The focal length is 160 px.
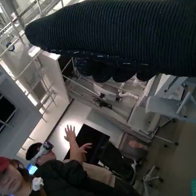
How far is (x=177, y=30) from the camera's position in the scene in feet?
0.21

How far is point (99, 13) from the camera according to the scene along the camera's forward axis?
0.07 meters

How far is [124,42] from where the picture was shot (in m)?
0.07

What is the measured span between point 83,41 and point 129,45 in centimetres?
2.3

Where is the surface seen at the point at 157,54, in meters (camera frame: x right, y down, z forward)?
(0.025, -0.019, 0.069)

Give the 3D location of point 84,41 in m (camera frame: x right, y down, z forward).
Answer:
(-0.007, -0.028, 0.080)

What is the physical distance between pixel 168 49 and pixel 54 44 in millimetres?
56

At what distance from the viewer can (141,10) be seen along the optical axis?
68 mm

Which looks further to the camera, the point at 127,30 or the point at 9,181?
the point at 9,181

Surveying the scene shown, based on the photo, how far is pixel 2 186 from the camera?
0.74 metres

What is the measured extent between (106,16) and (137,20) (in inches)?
0.55

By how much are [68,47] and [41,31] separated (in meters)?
0.02

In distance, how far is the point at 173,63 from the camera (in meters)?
0.07

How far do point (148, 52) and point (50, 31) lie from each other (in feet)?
0.17

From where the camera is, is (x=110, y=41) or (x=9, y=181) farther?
(x=9, y=181)

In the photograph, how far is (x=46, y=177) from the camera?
0.86 metres

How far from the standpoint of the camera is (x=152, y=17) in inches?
2.60

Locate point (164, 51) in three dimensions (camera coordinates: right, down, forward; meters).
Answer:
(0.028, -0.019, 0.068)

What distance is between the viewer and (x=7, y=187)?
74.5cm

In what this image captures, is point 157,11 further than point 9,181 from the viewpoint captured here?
No
